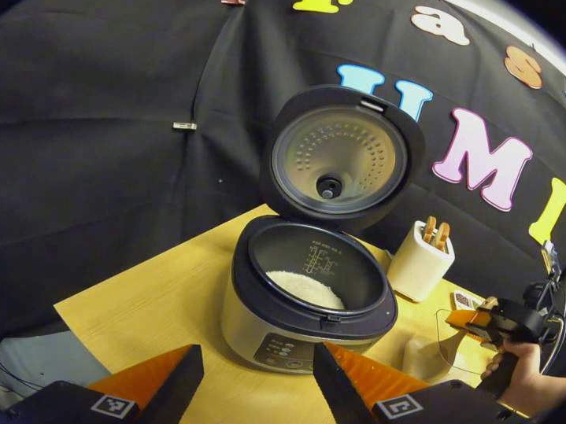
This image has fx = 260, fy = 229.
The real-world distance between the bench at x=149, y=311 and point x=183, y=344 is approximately 8.7 centimetres.
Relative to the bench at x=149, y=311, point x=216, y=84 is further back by 54.1 centimetres.
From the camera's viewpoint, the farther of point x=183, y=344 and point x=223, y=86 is point x=223, y=86.
